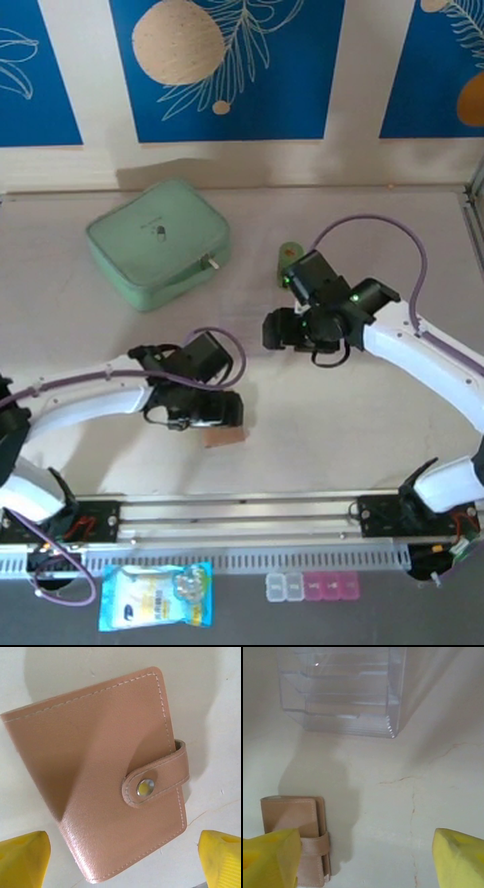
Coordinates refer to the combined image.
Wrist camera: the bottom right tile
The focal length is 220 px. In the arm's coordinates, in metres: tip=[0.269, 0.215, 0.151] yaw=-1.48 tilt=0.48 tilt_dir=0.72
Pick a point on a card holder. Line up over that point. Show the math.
Card holder: at (294, 822)
Going straight down, the gripper lands at: (405, 782)
Error right in the image ≈ -0.121 m
Error up in the image ≈ -0.049 m
Image right, in the arm's axes = (cos(yaw), sin(yaw)) = (cos(-1.48), sin(-1.48)) = (0.091, -0.996)
Image up, in the arm's axes = (-sin(yaw), cos(yaw)) = (0.996, 0.091)
Move = error right × image right + error up × image up = -0.121 × (0.091, -0.996) + (-0.049) × (0.996, 0.091) = (-0.060, 0.116) m
Goal = tip + move = (0.269, 0.215) + (-0.060, 0.116) = (0.209, 0.331) m
Length of the move = √((-0.060)² + 0.116²) = 0.131 m
Lined up to begin with (within 0.02 m)? 0.131 ≥ 0.02, so no
